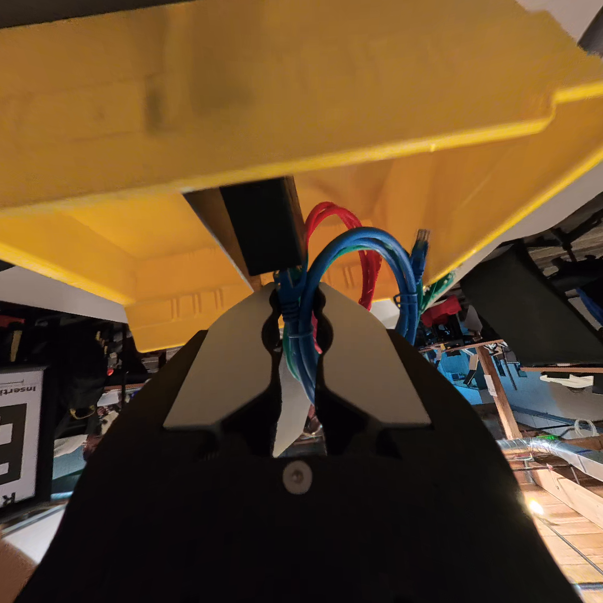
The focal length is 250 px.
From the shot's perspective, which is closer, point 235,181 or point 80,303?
point 235,181

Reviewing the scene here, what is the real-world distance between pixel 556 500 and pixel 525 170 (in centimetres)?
659.7

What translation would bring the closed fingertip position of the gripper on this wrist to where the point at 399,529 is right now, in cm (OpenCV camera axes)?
(1.8, 4.6, -10.1)

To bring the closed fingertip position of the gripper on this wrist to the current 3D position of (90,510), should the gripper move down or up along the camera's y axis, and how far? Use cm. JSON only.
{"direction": "down", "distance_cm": 4.7}

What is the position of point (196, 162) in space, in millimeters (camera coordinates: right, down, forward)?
(-29, -38, 69)

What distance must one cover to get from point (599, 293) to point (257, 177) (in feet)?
9.360

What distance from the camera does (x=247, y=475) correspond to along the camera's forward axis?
50 millimetres

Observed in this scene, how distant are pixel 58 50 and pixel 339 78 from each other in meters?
0.104

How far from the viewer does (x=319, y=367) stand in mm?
80

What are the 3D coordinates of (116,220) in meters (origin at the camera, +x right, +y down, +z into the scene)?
(-0.155, -0.068, 0.213)

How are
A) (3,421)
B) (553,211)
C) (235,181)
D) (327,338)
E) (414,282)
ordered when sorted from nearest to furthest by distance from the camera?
(235,181)
(327,338)
(414,282)
(553,211)
(3,421)

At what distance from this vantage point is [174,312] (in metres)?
0.268

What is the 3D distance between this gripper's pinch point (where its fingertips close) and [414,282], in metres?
0.070

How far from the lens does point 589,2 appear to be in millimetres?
130

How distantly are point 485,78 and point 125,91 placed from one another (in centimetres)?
11.3

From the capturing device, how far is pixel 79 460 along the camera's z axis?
3.285 m

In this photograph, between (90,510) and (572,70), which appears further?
(572,70)

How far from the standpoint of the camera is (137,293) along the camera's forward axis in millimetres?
265

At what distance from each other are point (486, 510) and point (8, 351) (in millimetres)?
1935

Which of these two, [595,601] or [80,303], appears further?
[595,601]

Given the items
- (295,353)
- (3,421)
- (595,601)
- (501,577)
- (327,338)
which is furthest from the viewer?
(595,601)

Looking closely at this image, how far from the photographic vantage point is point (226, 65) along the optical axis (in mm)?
85

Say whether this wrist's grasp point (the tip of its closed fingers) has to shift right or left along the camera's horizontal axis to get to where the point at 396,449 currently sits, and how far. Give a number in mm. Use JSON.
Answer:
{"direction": "right", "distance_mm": 24}

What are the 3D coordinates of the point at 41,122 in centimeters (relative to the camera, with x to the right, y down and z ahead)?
(-7.9, -5.4, 7.7)

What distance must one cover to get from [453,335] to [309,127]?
5279 millimetres

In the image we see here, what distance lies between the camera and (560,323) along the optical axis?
79.9 cm

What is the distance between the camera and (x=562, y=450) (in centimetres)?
406.8
